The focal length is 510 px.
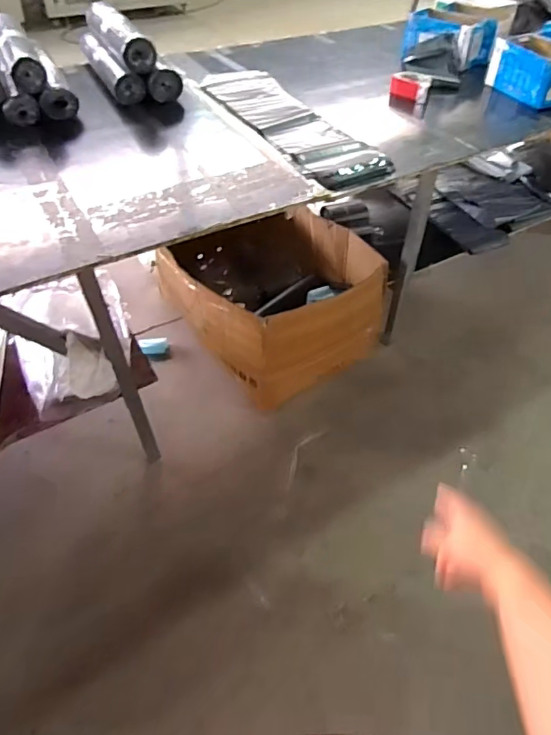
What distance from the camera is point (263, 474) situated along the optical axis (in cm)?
163.1

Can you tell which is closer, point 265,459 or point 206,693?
point 206,693

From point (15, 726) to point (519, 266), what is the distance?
235.2 centimetres

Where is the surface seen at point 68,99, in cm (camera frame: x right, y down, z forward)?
(-59.0, -76.2, 139.8)

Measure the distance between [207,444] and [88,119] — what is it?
3.493 feet

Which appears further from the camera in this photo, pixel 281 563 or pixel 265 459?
pixel 265 459

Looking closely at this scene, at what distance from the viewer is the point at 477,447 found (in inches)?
73.75

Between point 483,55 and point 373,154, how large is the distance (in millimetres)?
940

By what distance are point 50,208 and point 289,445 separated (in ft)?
3.202

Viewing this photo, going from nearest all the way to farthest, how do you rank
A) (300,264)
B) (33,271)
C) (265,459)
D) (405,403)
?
(33,271)
(265,459)
(405,403)
(300,264)

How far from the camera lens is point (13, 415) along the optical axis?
56.28 inches

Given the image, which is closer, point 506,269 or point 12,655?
point 12,655

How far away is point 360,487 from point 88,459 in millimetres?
873

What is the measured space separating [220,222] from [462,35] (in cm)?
144.9

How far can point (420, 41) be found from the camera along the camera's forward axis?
6.160ft

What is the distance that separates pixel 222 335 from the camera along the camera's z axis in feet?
5.350

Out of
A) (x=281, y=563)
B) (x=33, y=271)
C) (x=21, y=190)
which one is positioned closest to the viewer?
(x=33, y=271)

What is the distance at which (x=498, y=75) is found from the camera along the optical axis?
1.755 m

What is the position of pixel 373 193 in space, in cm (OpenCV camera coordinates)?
(47.5, -84.4, 239.6)

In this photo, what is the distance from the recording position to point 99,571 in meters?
1.602

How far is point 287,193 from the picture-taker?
1.194 metres

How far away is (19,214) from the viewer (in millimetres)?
1100

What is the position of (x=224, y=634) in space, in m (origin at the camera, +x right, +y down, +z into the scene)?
(-0.128, 0.670, 1.404)
